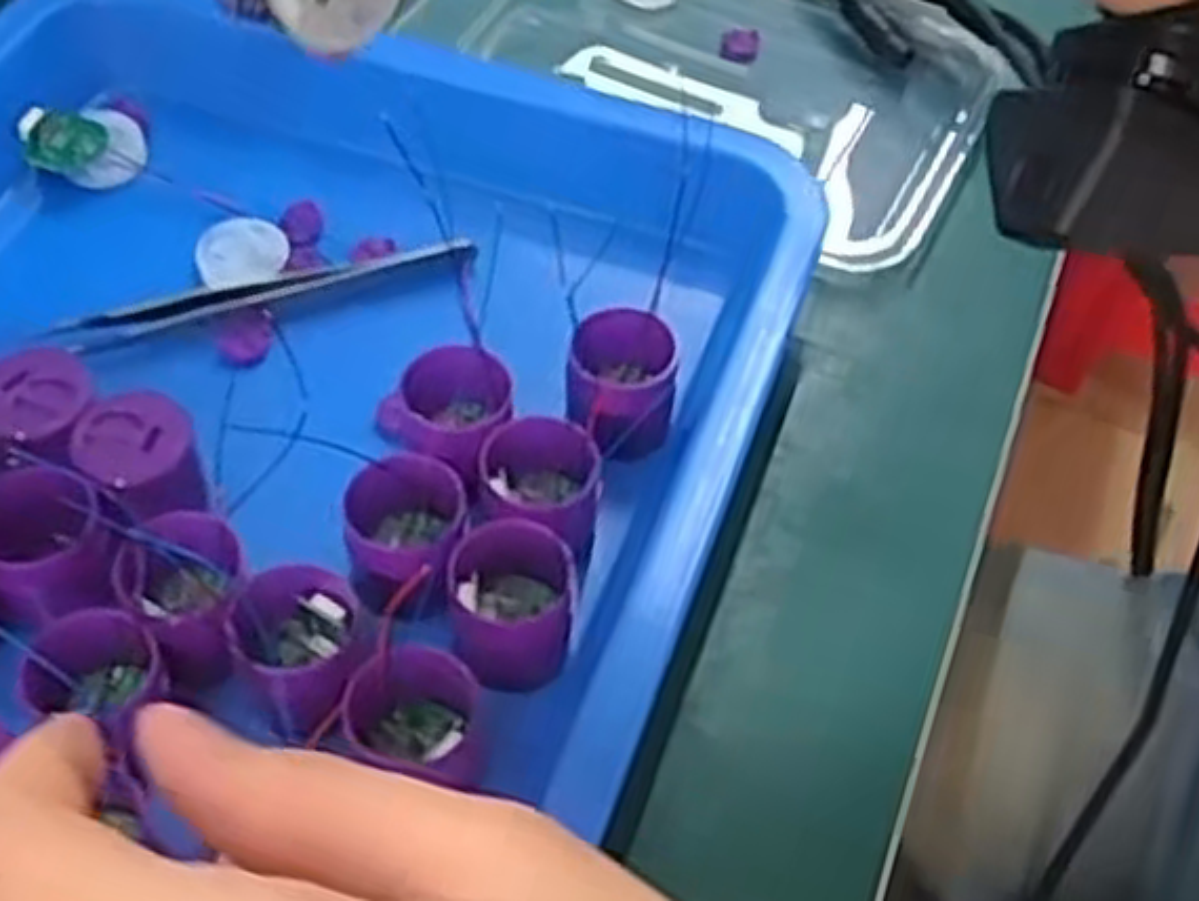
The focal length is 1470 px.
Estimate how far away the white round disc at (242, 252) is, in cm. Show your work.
Edge pixels: (193, 252), (290, 252)
Real size parallel to the image plane ~ 2.9 cm
Size in the image = 290 - 193 = 97 px
Depth = focal length * real size / size in the image = 1470 * 2.9 / 97 = 43.9 cm
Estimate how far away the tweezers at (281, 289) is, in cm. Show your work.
Edge pixels: (61, 338), (468, 239)
Real size parallel to the image plane ~ 12.0 cm
Size in the image = sqrt((468 - 61)**2 + (338 - 239)**2) = 419 px
Depth = focal length * real size / size in the image = 1470 * 12.0 / 419 = 42.1 cm
